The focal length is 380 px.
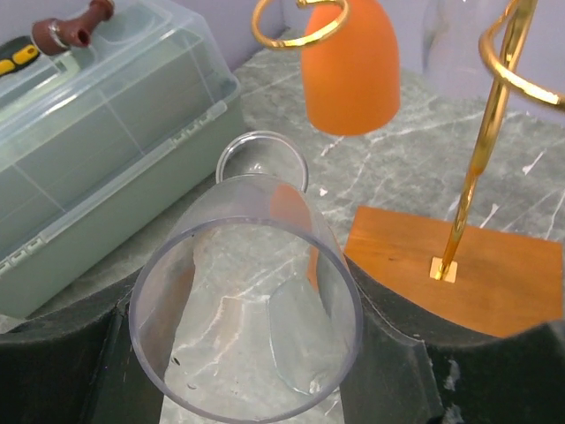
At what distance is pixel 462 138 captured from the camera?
1.728 feet

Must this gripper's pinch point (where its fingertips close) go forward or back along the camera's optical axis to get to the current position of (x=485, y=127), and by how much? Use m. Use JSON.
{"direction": "forward", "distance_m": 0.070}

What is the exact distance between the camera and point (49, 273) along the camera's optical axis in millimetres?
456

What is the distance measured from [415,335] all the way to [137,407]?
0.07 m

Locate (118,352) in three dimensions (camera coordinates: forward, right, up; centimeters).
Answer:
(8.4, -3.7, -3.2)

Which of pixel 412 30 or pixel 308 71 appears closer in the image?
pixel 308 71

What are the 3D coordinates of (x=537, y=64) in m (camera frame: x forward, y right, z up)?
(0.487, 0.320, 0.185)

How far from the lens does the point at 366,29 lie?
0.27m

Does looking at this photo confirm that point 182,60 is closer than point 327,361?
No

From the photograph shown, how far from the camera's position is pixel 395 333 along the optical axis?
73 millimetres

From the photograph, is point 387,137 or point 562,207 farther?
point 387,137

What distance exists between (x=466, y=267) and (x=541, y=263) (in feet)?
0.23

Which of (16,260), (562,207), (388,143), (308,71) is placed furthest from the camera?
(388,143)

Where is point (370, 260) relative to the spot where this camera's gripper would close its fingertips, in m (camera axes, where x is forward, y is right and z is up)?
(0.280, 0.108, -0.035)

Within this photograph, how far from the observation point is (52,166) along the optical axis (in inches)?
15.53

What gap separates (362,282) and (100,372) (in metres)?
0.07

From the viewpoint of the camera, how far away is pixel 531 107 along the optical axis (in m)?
0.52

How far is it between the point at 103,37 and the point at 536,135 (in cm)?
55.3

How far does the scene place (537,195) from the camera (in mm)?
458

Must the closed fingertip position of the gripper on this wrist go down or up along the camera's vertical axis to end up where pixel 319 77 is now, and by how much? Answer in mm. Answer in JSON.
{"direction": "up", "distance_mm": 123}

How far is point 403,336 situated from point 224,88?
0.47 m

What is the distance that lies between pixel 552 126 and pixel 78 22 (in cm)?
59.8

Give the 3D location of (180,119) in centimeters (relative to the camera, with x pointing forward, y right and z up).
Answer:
(46.5, -12.5, 11.3)

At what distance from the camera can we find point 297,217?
0.10 metres

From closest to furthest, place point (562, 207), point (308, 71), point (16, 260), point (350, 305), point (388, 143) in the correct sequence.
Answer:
point (350, 305) → point (308, 71) → point (16, 260) → point (562, 207) → point (388, 143)

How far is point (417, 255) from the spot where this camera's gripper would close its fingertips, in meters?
0.32

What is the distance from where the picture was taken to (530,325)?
1.192 feet
